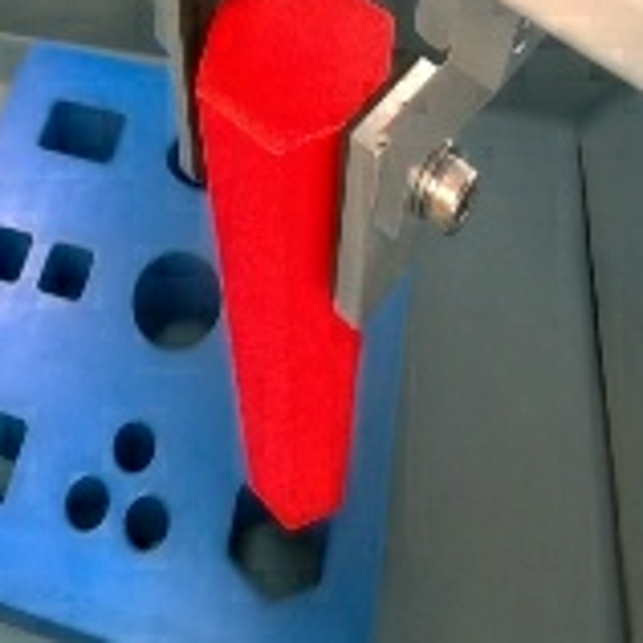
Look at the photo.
Operator: How much distance separates the camera from point column 628, row 579? Roughly is fine. Reply in plain English.
Robot: The camera is 318 mm from point column 628, row 579.
Operator: How much distance separates the camera from point column 494, row 193? Roughly is fine. Reply in plain English.
Robot: The camera is 409 mm from point column 494, row 193.
Operator: How much distance separates the camera from point column 168, row 600? Roughly is fine. Reply in plain English.
Robot: The camera is 243 mm from point column 168, row 600.
Operator: How much distance separates the camera from point column 551, row 307? Roughly is fine. Reply in plain English.
Robot: The camera is 379 mm from point column 551, row 307.
Operator: How much distance separates the camera from point column 136, row 612? Roughly is fine. Reply in plain English.
Robot: The camera is 240 mm from point column 136, row 612.
Operator: How much distance separates the camera from point column 384, row 441? Roughly is fine. Reply in plain English.
Robot: The camera is 284 mm from point column 384, row 441.
